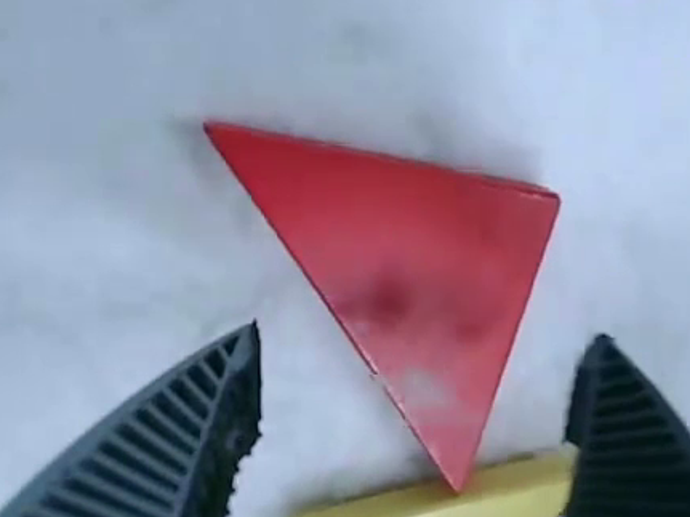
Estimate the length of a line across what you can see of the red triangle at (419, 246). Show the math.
Physical size ≈ 4.4 cm
Opposite edges: (329, 309), (516, 180)
Size in the image = √((516 − 329)² + (309 − 180)²) = 227 px
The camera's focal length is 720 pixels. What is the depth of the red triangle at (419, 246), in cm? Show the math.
Depth = focal length × physical size ÷ size in the image = 720 × 4.4 ÷ 227 = 14.0 cm
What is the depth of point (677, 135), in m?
0.15
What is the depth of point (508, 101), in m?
0.14
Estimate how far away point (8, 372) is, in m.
0.14
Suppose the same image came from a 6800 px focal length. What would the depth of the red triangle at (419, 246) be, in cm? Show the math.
Depth = focal length × physical size ÷ size in the image = 6800 × 4.4 ÷ 227 = 131.8 cm
